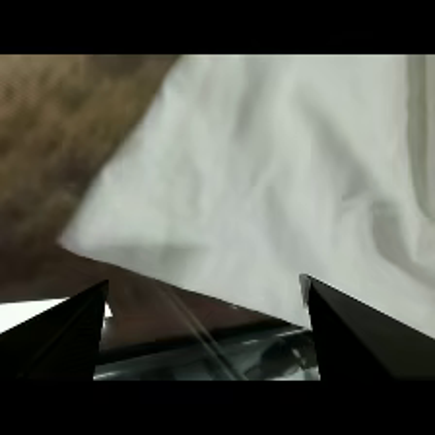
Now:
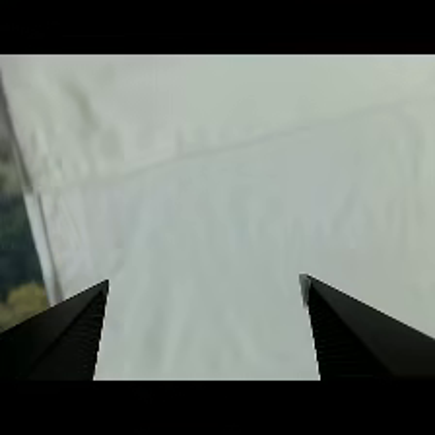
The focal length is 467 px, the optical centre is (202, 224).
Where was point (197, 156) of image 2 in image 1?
out of view
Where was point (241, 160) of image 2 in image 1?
out of view
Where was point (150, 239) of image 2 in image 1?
out of view
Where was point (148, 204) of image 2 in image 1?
out of view
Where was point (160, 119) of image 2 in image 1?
out of view
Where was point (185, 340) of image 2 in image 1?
out of view
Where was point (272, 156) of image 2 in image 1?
out of view
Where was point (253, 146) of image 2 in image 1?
out of view
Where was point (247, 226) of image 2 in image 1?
out of view
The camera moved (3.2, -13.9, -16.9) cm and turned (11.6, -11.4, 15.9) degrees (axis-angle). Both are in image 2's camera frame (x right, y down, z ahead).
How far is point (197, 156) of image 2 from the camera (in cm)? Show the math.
Match in image 1: out of view, so can't triangulate
Depth by eye ≈ 29.5 cm
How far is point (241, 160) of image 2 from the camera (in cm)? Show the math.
Match in image 1: out of view, so can't triangulate
Depth by eye ≈ 31.0 cm
